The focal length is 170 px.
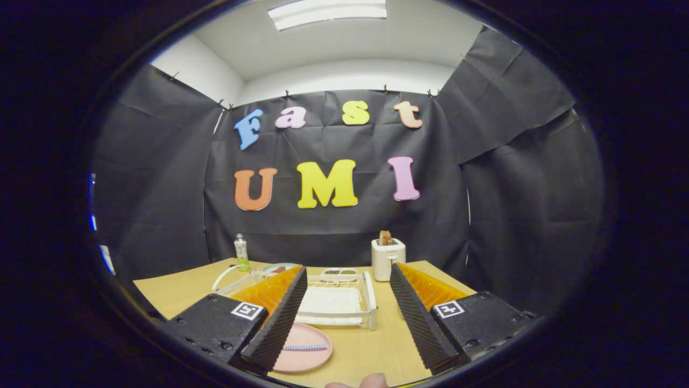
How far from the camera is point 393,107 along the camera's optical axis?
1.09 metres

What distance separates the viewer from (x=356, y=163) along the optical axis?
1.02m

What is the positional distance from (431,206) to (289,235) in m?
0.86

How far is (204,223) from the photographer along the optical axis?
0.90m

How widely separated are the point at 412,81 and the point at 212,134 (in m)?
1.84

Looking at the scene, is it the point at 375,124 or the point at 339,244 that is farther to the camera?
the point at 375,124

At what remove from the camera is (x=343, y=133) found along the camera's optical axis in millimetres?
1046

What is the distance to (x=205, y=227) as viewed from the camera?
0.90m

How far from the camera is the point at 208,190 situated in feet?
3.06

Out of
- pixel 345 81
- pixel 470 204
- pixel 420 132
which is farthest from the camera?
pixel 345 81

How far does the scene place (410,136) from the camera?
1.04 meters

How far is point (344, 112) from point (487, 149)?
960 mm

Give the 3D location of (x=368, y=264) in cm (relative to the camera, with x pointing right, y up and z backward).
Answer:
(10.6, -42.9, -90.4)

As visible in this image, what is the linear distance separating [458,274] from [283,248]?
1.14m

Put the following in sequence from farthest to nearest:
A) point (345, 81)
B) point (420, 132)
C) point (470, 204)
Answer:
1. point (345, 81)
2. point (420, 132)
3. point (470, 204)

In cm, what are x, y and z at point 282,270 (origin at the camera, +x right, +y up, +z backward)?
(-30.2, -37.8, -68.1)

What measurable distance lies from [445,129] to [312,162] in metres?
0.97

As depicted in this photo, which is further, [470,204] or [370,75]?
[370,75]

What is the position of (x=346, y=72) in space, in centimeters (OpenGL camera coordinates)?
(-2.6, 145.3, -129.6)

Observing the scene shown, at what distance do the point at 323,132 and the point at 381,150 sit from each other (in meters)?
0.40

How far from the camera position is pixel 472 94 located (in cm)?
63.7

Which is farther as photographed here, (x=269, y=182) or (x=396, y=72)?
(x=396, y=72)

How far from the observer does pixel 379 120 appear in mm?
1077
